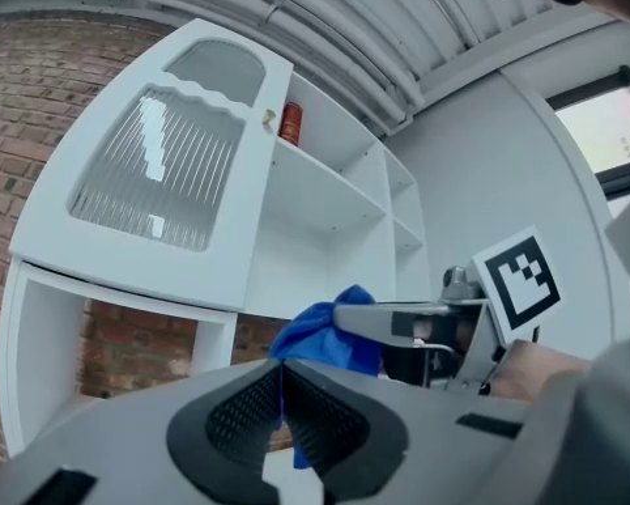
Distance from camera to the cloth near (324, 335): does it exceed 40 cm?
no
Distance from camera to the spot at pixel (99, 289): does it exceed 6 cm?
yes
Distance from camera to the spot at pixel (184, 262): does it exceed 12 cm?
yes
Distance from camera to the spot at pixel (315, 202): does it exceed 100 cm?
no
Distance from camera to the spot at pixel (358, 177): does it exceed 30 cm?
yes
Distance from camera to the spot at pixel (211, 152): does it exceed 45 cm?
no
